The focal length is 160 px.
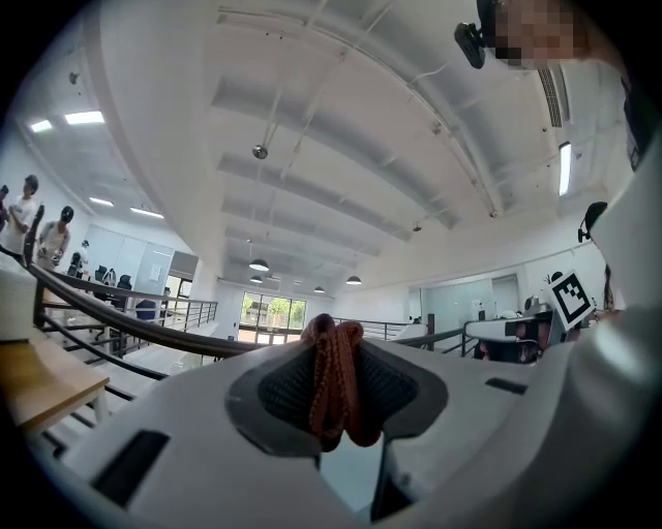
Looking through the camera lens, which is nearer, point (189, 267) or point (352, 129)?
point (352, 129)

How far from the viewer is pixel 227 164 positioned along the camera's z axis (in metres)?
2.586

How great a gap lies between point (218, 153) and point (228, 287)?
17.633ft

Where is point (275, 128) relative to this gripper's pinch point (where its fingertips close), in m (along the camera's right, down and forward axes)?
(-0.836, -1.990, 1.679)

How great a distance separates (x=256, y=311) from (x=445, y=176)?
7.781m

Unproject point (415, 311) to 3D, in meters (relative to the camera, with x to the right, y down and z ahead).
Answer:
(3.048, 1.860, 5.218)

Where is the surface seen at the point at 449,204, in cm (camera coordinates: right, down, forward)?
(290.2, -142.6, 322.1)

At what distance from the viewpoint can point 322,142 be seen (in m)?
2.052

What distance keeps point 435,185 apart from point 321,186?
254.7cm

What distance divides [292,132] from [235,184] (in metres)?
1.988

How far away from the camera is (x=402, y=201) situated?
11.558 feet

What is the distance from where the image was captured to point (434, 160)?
2.233 metres

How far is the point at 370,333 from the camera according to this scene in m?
5.513

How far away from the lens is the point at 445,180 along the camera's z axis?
2598mm

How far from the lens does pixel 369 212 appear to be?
412.3cm

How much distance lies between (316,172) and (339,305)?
552.1 centimetres

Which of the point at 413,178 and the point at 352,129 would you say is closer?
the point at 352,129

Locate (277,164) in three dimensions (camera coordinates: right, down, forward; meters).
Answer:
(-1.107, -1.954, 2.763)

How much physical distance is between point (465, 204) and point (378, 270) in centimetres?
356.9

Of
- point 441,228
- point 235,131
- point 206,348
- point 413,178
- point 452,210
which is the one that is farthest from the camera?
point 441,228

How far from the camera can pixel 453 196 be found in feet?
9.703

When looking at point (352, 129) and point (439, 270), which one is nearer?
point (352, 129)

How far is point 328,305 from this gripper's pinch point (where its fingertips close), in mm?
7223

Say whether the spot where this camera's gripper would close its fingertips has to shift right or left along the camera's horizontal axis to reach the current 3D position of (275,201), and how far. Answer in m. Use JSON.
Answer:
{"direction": "left", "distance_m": 1.478}

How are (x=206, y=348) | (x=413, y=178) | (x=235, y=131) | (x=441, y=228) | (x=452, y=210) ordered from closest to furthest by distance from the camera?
1. (x=206, y=348)
2. (x=235, y=131)
3. (x=413, y=178)
4. (x=452, y=210)
5. (x=441, y=228)

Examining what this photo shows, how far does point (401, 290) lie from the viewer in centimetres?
513.2

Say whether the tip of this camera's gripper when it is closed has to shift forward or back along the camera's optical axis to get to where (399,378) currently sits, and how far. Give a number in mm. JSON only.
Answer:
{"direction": "back", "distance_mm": 51}
